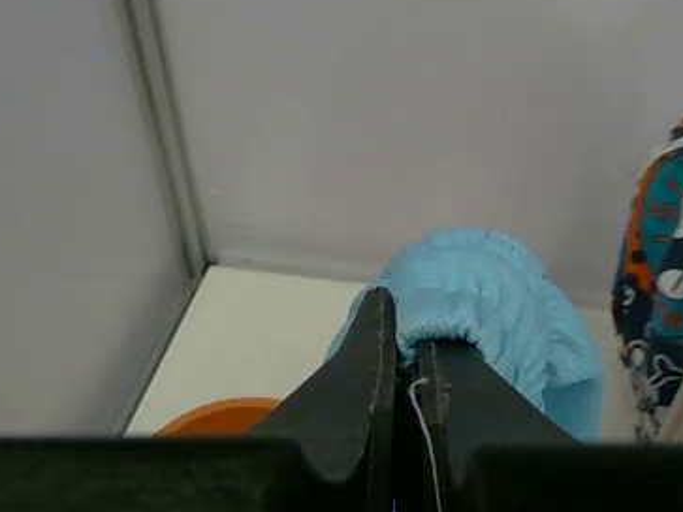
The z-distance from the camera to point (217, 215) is 34 in.
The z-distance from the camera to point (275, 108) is 29 in.
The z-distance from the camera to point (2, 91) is 21 in.
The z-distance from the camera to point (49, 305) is 26 in.
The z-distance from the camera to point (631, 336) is 22 in.
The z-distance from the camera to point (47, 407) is 26 in.
